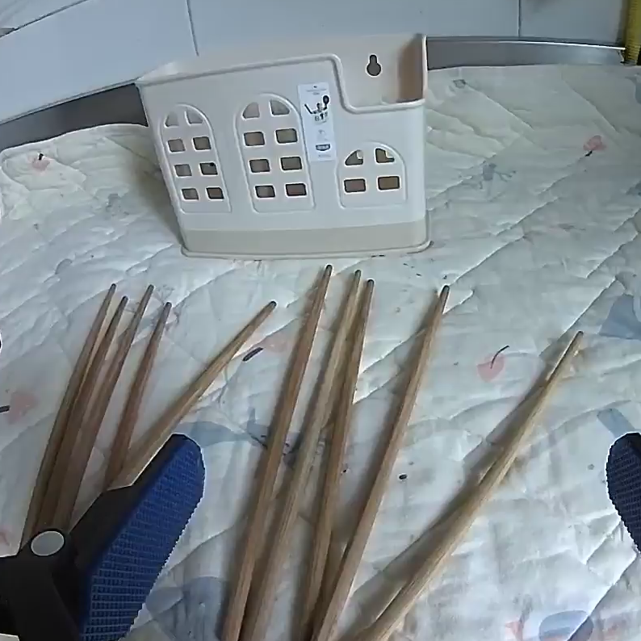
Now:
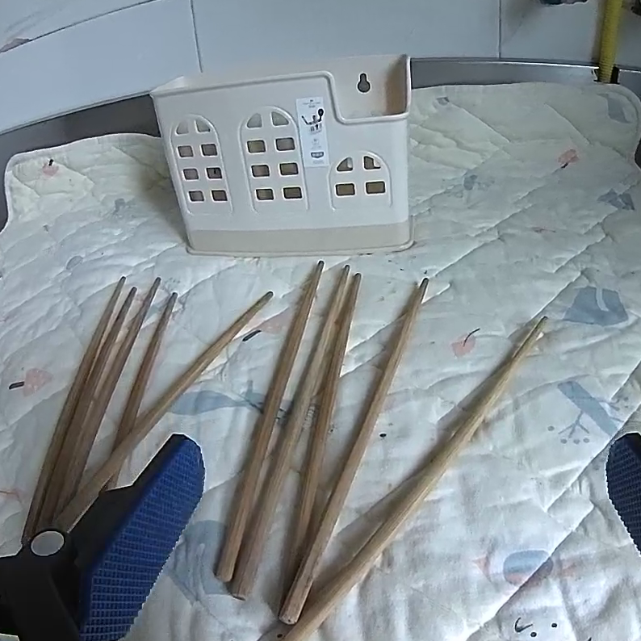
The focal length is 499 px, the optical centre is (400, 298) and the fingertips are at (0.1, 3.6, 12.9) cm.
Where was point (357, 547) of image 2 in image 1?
[377, 610]
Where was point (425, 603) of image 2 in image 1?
out of view
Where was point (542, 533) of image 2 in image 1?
[582, 591]
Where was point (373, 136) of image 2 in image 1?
[385, 126]
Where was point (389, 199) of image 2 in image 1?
[404, 195]
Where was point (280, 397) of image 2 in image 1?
[286, 429]
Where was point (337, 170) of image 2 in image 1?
[345, 164]
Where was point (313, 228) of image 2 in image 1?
[319, 227]
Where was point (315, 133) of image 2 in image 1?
[320, 123]
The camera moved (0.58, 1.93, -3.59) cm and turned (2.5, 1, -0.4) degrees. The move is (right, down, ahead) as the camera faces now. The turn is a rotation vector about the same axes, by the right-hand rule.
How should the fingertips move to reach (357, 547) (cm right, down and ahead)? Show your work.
In image 1: (377, 610)
Lens distortion: too large to triangulate
Estimated depth ≈ 19.5 cm
Right of the camera ≈ -1.8 cm
Down from the camera ≈ 10.7 cm
Offset = (right, down, depth) − fingertips = (-1.8, 10.7, 19.5) − (0.1, 3.6, 12.9) = (-1.9, 7.1, 6.6) cm
Between the fingers? no
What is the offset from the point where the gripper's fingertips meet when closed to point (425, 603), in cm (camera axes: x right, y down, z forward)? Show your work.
In image 1: out of view, so can't triangulate
Estimated depth ≈ 17.0 cm
Right of the camera ≈ 1.0 cm
Down from the camera ≈ 12.0 cm
Offset = (right, down, depth) − fingertips = (1.0, 12.0, 17.0) − (0.1, 3.6, 12.9) = (0.9, 8.4, 4.1) cm
Between the fingers? no
